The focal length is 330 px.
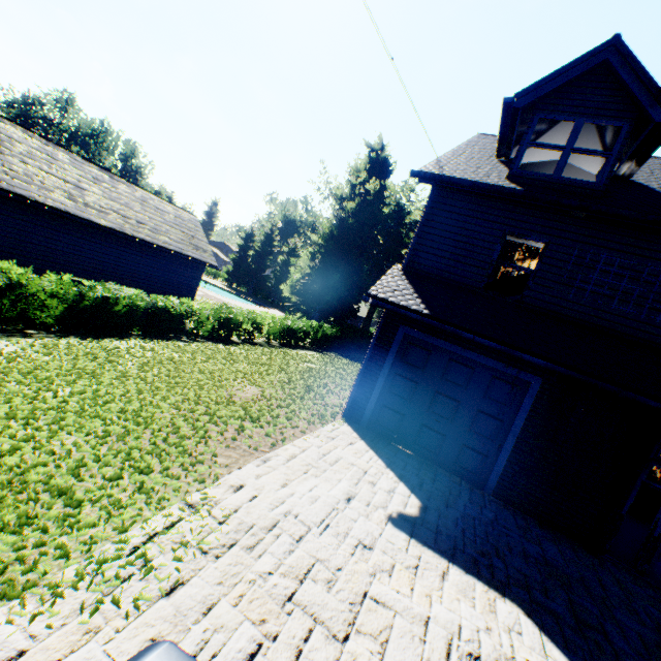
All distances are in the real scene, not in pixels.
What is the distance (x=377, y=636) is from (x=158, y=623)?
2.07m

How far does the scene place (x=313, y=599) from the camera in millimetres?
3439

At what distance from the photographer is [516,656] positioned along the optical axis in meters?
3.62

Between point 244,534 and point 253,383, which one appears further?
point 253,383

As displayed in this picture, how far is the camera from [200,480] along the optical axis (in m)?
4.50

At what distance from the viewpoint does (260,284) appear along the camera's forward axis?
196 feet

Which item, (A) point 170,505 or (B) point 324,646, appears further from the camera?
(A) point 170,505

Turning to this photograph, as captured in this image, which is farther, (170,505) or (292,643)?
(170,505)

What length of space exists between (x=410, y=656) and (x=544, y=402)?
242 inches

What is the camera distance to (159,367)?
9.16 meters

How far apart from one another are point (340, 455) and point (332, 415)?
2.13 metres

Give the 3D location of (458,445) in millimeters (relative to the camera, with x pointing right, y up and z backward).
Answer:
(3163, -2856, -8195)

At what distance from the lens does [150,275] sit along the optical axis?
15750 mm

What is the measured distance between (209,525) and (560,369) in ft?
21.1

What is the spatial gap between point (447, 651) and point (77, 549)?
381 cm

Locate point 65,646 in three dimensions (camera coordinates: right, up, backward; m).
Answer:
(-1.98, -2.35, -2.46)

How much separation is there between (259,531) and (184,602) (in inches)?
44.4

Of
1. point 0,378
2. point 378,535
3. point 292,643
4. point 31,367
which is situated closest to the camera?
point 292,643

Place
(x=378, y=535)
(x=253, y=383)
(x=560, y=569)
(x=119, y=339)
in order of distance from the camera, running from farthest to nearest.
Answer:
(x=119, y=339), (x=253, y=383), (x=560, y=569), (x=378, y=535)

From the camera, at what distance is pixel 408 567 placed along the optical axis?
14.3 feet

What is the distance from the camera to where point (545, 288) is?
25.2 ft

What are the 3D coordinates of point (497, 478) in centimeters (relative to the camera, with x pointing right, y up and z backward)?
(392, -348, -777)

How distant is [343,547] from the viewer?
424 centimetres
